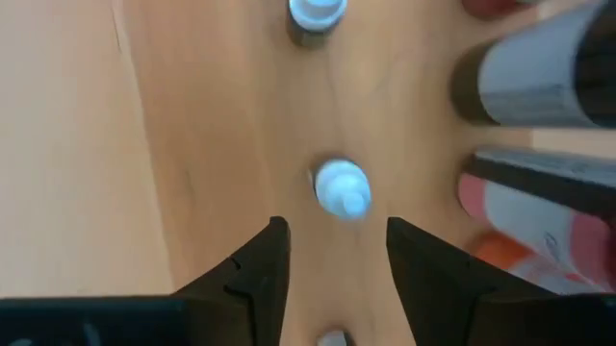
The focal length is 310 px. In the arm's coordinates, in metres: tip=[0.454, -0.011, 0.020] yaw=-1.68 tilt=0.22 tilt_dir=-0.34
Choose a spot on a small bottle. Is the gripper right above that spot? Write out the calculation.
Small bottle: at (315, 14)
Spot straight below the gripper: (330, 208)
Offset right in the picture ≈ -0.009 m
Offset up in the picture ≈ 0.067 m
Picture right, in the arm's axes = (cos(yaw), sin(yaw)) = (cos(-1.68), sin(-1.68)) = (-0.109, -0.994)
Picture up, in the arm's axes = (-sin(yaw), cos(yaw)) = (0.994, -0.109)
Move = offset right × picture right + offset up × picture up = -0.009 × (-0.109, -0.994) + 0.067 × (0.994, -0.109) = (0.068, 0.002) m
Goal = tip + move = (0.454, -0.011) + (0.068, 0.002) = (0.522, -0.009) m
Distance to move = √(0.068² + 0.002²) = 0.068 m
Lined up (within 0.02 m)? 0.068 ≥ 0.02, so no
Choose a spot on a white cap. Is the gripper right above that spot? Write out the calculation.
White cap: at (341, 179)
Spot straight below the gripper: (330, 208)
Offset right in the picture ≈ 0.001 m
Offset up in the picture ≈ 0.016 m
Picture right, in the arm's axes = (cos(yaw), sin(yaw)) = (cos(-1.68), sin(-1.68)) = (-0.109, -0.994)
Picture up, in the arm's axes = (-sin(yaw), cos(yaw)) = (0.994, -0.109)
Move = offset right × picture right + offset up × picture up = 0.001 × (-0.109, -0.994) + 0.016 × (0.994, -0.109) = (0.016, -0.003) m
Goal = tip + move = (0.454, -0.011) + (0.016, -0.003) = (0.470, -0.014) m
Distance to move = √(0.016² + (-0.003)²) = 0.016 m
Lined up (within 0.02 m)? 0.016 < 0.02, so yes
